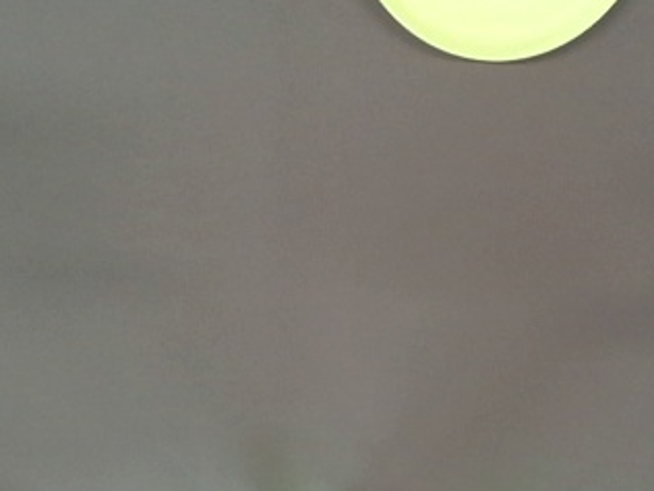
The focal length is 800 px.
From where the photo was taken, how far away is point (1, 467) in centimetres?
72.7

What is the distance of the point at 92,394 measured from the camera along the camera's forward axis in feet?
2.236

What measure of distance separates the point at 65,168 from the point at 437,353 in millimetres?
306

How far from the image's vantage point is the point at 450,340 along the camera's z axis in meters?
0.607

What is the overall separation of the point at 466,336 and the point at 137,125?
11.15 inches

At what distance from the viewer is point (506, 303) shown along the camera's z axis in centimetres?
58.8

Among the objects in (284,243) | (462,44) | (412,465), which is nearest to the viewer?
(462,44)

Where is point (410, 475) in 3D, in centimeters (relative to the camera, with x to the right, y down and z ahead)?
(7.0, 19.3, 65.9)

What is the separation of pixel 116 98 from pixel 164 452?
297mm

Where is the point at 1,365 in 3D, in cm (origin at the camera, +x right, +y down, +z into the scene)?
(-26.4, 9.9, 68.6)

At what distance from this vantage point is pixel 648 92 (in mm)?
516

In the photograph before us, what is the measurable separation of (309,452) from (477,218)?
0.248 metres

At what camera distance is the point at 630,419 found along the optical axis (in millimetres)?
605

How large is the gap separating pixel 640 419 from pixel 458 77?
30.4 centimetres

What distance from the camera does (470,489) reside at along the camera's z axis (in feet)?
2.148

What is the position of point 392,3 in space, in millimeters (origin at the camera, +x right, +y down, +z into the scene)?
(42, -153, 516)

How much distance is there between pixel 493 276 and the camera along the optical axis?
0.582 m

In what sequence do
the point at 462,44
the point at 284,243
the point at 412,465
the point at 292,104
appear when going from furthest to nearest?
the point at 412,465, the point at 284,243, the point at 292,104, the point at 462,44

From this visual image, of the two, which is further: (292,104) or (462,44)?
(292,104)

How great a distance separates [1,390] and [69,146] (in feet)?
0.750

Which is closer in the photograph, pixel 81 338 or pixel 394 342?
pixel 394 342

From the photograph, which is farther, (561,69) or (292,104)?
(292,104)

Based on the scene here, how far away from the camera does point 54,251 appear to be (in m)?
0.637
